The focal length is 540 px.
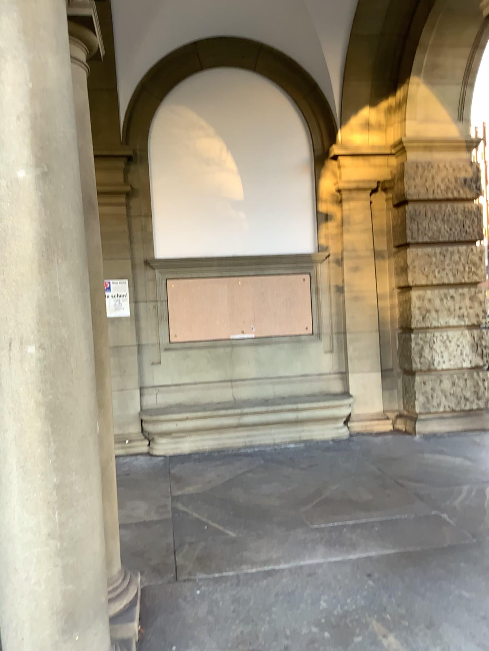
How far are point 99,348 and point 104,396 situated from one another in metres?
0.25

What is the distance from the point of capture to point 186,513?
412cm

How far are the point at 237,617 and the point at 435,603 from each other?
1.03 m

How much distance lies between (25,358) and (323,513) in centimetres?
276

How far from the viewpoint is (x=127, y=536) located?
12.3 feet

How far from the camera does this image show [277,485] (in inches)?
182

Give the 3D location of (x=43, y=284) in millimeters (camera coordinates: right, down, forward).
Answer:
(-726, -122, 1955)

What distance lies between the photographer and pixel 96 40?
2848 mm

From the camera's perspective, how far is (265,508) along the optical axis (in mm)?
4137

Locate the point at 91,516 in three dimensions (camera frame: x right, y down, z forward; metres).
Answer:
(-0.59, 0.77, 2.10)

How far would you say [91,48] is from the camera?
286 cm

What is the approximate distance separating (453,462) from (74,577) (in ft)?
12.8

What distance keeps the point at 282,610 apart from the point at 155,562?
0.94m

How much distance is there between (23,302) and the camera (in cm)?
198

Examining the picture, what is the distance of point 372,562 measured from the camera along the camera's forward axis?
325 cm

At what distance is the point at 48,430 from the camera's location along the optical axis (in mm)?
1979

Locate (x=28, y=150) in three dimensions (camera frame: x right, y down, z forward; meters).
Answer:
(-0.79, -0.62, 1.98)

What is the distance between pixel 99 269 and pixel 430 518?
2.85 m
